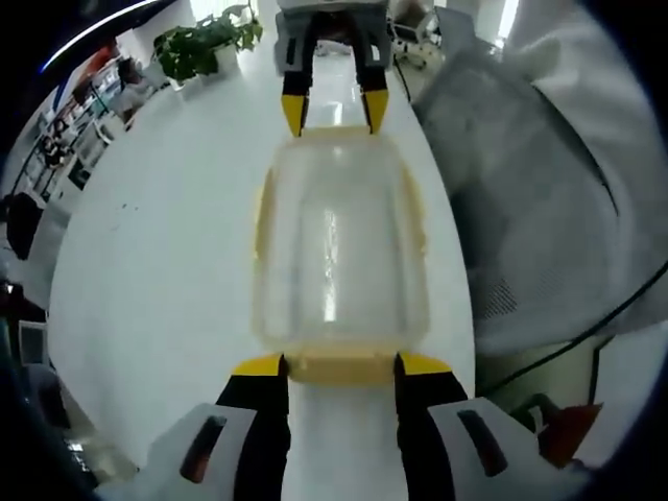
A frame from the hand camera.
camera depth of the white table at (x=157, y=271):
231 mm
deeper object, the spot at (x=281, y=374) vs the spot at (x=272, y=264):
the spot at (x=272, y=264)
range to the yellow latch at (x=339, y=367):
113 mm
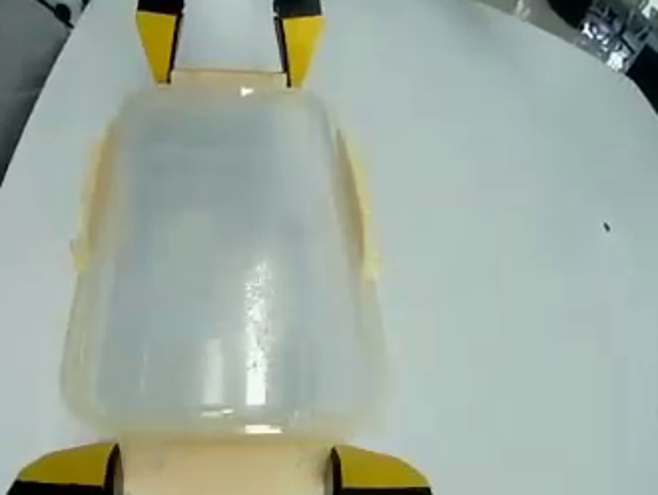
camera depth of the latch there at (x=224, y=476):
115 mm
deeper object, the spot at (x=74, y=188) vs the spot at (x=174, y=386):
the spot at (x=74, y=188)
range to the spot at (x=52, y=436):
173 mm
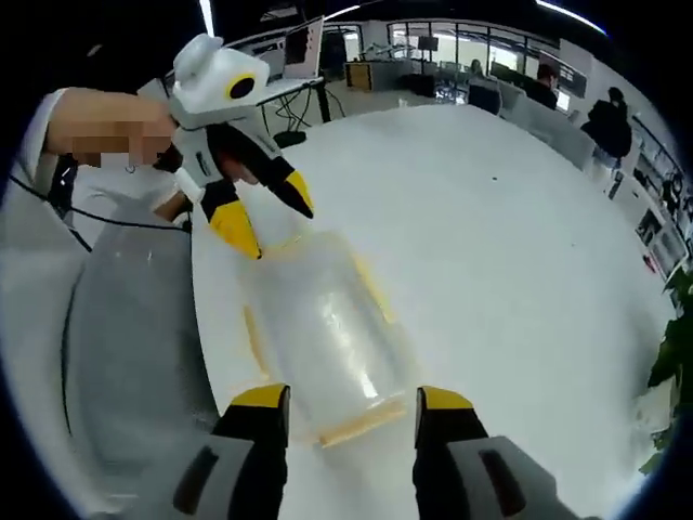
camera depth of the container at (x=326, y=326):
246 mm
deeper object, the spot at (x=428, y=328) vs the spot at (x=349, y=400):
the spot at (x=428, y=328)
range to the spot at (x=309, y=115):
2507 mm
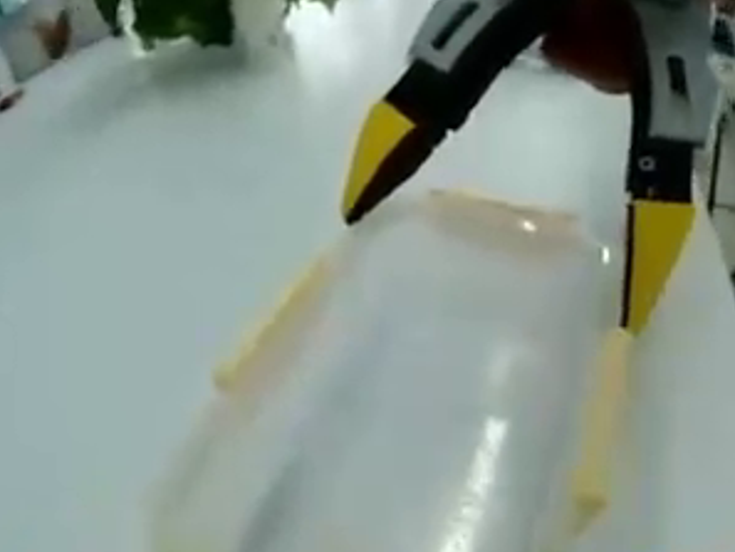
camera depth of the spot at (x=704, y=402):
212 mm
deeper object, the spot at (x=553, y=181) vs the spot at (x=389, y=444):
the spot at (x=553, y=181)
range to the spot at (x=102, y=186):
429 mm
